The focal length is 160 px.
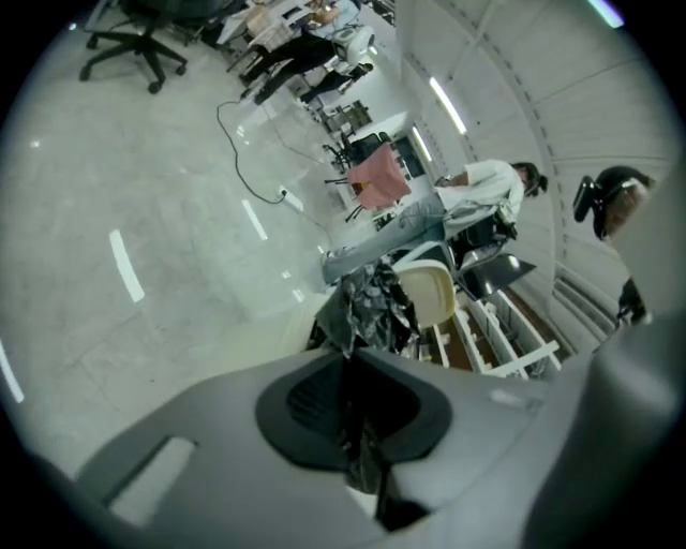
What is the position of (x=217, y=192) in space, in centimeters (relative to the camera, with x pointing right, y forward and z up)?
(-55.3, 55.0, 33.1)

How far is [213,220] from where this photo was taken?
0.515 metres

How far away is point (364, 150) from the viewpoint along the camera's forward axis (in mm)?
2781

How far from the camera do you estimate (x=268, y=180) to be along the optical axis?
35.44 inches

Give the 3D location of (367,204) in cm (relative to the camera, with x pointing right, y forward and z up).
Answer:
(26.6, 191.6, 80.8)

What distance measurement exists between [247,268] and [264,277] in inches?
3.42

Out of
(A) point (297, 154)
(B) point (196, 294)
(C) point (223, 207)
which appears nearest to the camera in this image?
(B) point (196, 294)

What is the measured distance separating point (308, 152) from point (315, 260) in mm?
1581

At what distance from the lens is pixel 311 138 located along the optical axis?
7.125 ft

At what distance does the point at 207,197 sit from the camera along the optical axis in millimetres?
505

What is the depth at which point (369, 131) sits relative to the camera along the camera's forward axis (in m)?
4.083

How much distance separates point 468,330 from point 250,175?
10.254 feet

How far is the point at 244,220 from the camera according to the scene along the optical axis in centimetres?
66.0

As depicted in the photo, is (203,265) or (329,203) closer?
(203,265)

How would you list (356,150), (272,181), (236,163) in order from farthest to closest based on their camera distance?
1. (356,150)
2. (272,181)
3. (236,163)

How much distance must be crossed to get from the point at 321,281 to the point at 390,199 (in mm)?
1387

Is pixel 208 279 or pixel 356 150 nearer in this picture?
pixel 208 279

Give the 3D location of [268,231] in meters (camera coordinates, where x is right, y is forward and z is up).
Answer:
(-0.396, 0.776, 0.197)

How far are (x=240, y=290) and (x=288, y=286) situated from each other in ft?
0.854

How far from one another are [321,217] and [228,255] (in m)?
1.004

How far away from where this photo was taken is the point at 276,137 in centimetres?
116.6

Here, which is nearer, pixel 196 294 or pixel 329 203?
pixel 196 294

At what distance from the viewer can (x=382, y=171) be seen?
5.272 feet
